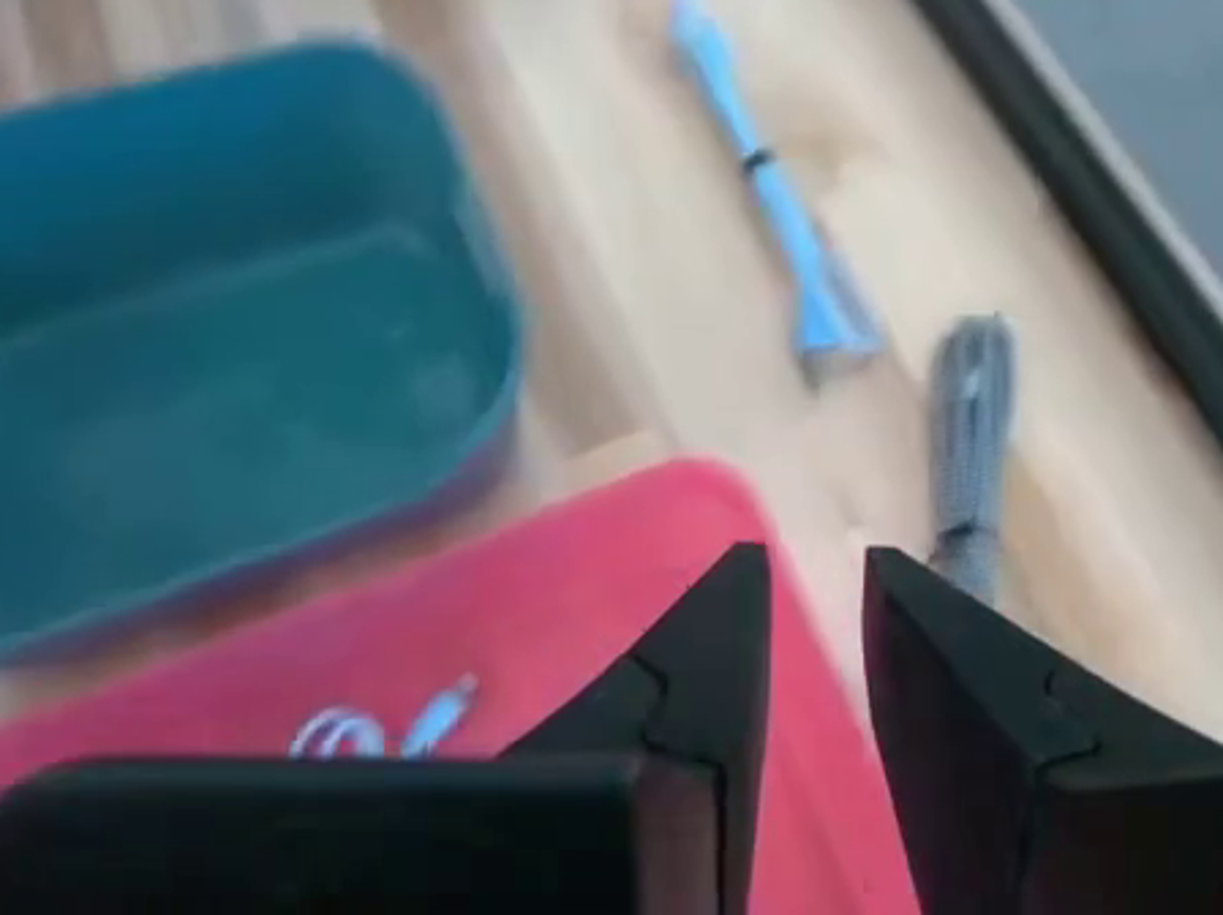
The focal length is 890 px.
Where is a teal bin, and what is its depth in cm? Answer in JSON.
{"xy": [192, 325], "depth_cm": 30.3}
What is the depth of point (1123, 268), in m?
0.337
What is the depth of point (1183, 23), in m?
1.483
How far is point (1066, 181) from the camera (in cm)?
35.0
